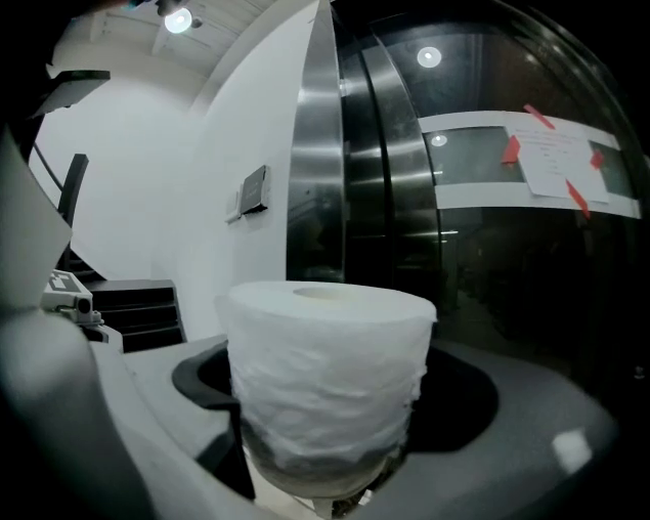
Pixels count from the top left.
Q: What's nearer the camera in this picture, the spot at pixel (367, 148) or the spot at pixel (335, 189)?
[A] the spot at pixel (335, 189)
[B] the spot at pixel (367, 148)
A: A
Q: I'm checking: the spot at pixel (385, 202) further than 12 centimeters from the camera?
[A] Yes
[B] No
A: A
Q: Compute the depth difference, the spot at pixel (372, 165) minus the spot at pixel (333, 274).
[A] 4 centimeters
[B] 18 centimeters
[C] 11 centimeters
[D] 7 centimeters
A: B
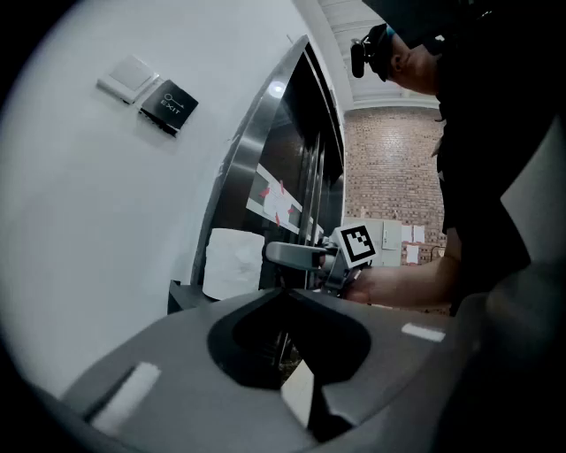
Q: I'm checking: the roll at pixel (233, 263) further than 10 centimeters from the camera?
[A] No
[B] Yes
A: B
